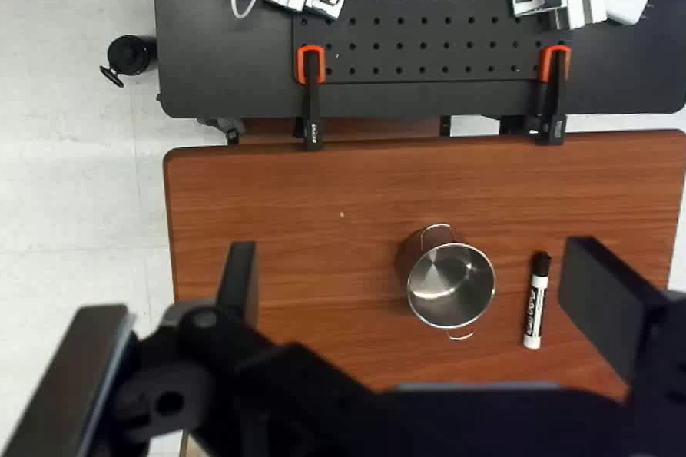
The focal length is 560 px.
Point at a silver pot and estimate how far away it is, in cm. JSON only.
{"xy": [445, 269], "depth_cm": 66.6}
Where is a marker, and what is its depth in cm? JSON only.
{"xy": [541, 261], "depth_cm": 68.3}
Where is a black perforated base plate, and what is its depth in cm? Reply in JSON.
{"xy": [425, 29], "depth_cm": 60.7}
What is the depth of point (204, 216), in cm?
63.1
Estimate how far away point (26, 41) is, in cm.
127.0
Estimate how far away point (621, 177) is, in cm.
67.0
